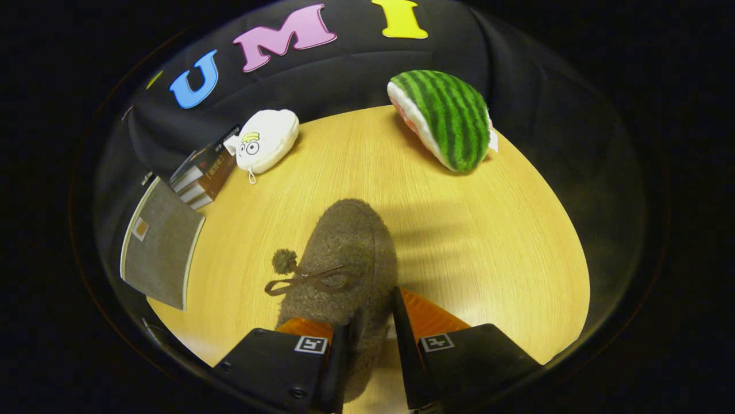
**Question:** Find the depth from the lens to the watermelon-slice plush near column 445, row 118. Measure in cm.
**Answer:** ~20.2 cm

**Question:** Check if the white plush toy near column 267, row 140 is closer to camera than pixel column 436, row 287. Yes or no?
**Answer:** No

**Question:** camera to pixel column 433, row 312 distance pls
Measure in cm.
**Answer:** ~9.8 cm

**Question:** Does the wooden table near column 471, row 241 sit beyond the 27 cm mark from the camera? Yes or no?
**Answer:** No

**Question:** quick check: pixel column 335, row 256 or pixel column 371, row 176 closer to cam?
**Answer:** Pixel column 335, row 256

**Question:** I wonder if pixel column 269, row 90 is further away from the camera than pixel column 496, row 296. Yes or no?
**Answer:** Yes

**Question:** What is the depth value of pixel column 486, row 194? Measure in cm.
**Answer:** ~22.5 cm

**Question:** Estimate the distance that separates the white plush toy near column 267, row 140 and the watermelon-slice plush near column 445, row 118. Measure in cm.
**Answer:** ~33.2 cm

